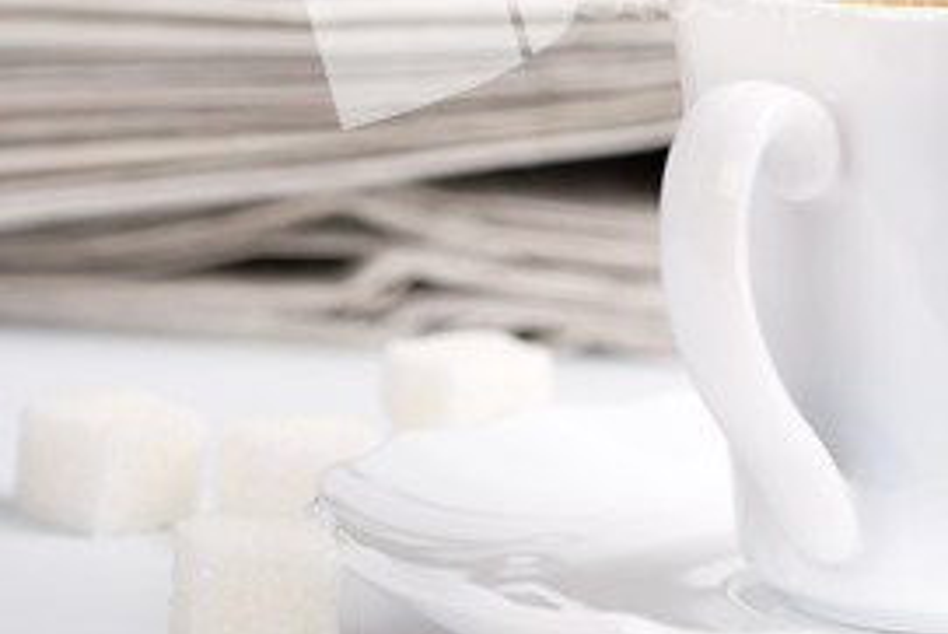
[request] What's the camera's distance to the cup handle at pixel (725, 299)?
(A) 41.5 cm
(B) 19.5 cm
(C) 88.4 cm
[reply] A
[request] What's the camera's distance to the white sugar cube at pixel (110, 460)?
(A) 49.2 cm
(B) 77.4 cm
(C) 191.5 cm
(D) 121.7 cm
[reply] A
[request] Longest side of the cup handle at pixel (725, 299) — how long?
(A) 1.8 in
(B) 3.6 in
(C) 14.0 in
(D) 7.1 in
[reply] A
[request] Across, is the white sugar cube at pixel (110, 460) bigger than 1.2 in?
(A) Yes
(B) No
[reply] B
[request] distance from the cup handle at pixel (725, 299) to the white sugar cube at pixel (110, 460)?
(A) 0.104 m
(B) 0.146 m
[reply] A
